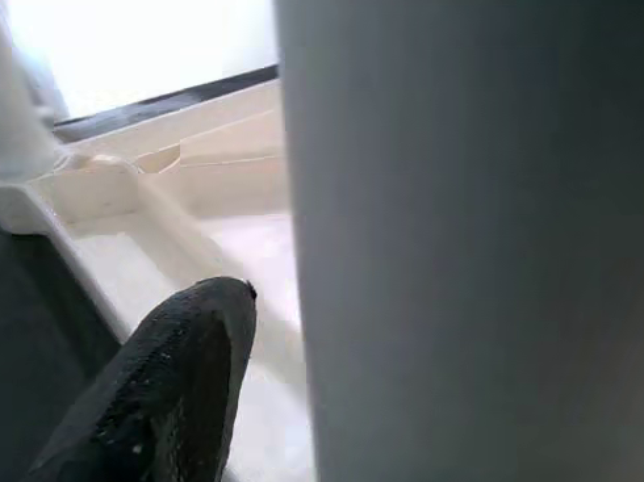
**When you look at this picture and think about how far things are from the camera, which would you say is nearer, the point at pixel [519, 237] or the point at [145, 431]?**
point at pixel [519, 237]

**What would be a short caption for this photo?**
Gray surface beside a cream tray

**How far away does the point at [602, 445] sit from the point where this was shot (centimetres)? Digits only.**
4

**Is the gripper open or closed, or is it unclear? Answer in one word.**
Unclear

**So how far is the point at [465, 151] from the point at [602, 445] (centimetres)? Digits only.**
3

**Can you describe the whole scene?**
A large, smooth gray surface fills the right side of the view, very close to the camera. To the left, a dark gripper finger reaches up in front of a cream-colored, tray-like structure with raised edges. Bright light comes from the upper left, and there is a dark area at the lower left.

